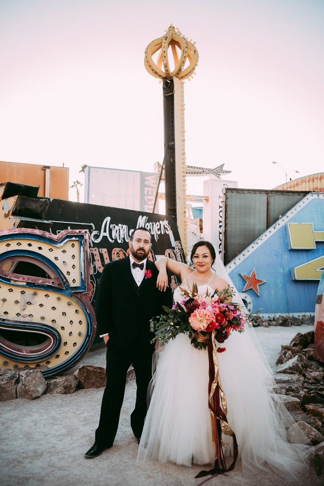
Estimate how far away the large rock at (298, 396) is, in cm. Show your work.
Endpoints: (289, 391), (307, 403)
Actual size ≈ 27.5 cm
Apparent size = sqrt((307 - 289)^2 + (403 - 391)^2) = 22 px
Focal length ≈ 360 px
Distance = focal length * actual size / apparent size = 360 * 27.5 / 22 = 450.0 cm
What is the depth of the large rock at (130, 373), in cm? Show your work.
Endpoints: (130, 366), (130, 381)
Actual size ≈ 23.1 cm
Apparent size = 381 - 366 = 15 px
Distance = focal length * actual size / apparent size = 360 * 23.1 / 15 = 554.4 cm
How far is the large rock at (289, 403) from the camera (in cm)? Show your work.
Endpoints: (281, 394), (294, 411)
Actual size ≈ 25.3 cm
Apparent size = sqrt((294 - 281)^2 + (411 - 394)^2) = 21 px
Distance = focal length * actual size / apparent size = 360 * 25.3 / 21 = 433.7 cm
